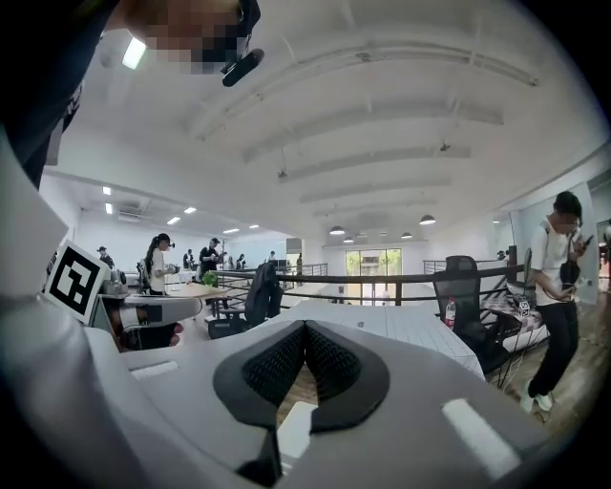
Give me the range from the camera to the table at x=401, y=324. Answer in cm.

76.6 cm

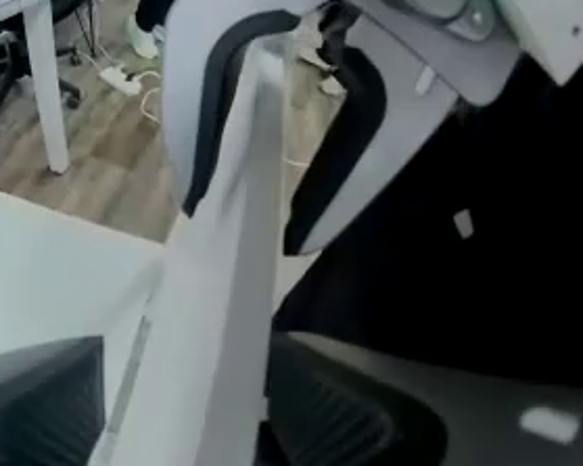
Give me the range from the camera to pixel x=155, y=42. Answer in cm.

134.7 cm

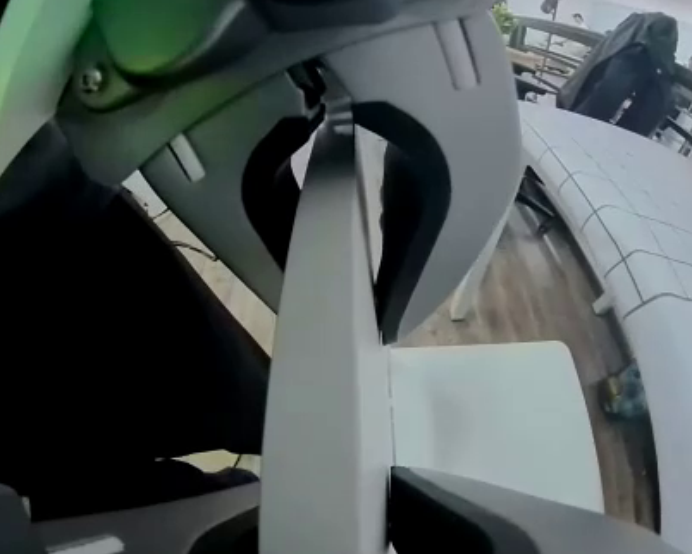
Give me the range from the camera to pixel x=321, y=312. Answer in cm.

6.3 cm

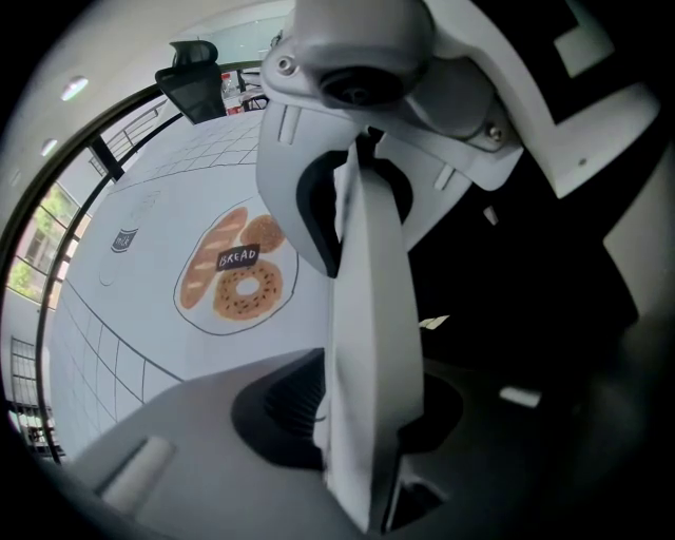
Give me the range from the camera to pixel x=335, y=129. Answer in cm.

4.7 cm

